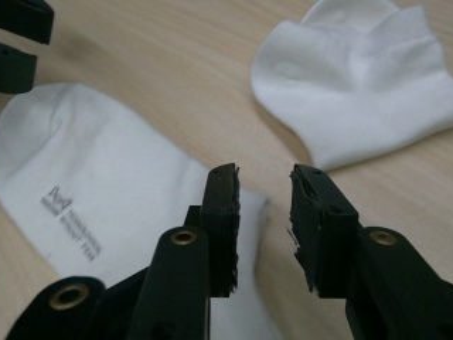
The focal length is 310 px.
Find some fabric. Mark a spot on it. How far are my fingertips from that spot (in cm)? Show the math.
Where the fingertips would meet: at (261, 187), depth: about 11.2 cm
Fabric: at (353, 81), depth: about 15.4 cm
Forward = object depth - fingertip depth = 15.4 - 11.2 = 4.2 cm
Right of the fingertips: about 4.9 cm
Down from the fingertips: about -5.1 cm
Straight-line distance = sqrt(forward^2 + right^2 + down^2) = sqrt(4.2^2 + 4.9^2 + (-5.1)^2) = 8.2 cm
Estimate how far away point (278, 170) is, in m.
0.151
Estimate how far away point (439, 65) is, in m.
0.148
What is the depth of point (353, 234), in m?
0.071
